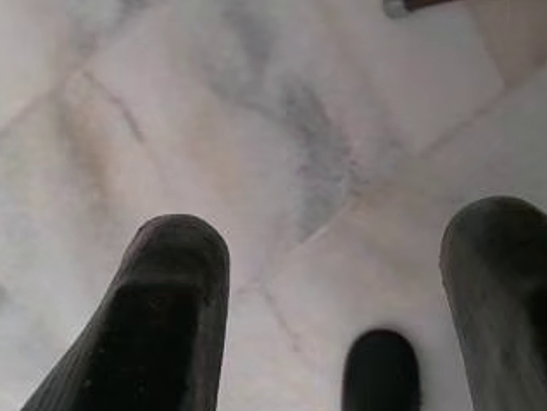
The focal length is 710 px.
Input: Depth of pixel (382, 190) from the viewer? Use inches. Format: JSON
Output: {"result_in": 25.8}
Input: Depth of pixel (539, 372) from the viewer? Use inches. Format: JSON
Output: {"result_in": 2.7}
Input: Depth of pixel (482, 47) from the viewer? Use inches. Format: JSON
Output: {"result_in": 25.9}
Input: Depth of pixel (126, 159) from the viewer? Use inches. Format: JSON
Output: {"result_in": 27.0}
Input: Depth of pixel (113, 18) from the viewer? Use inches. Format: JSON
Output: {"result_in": 27.5}
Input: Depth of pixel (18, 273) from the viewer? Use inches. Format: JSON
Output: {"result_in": 27.0}
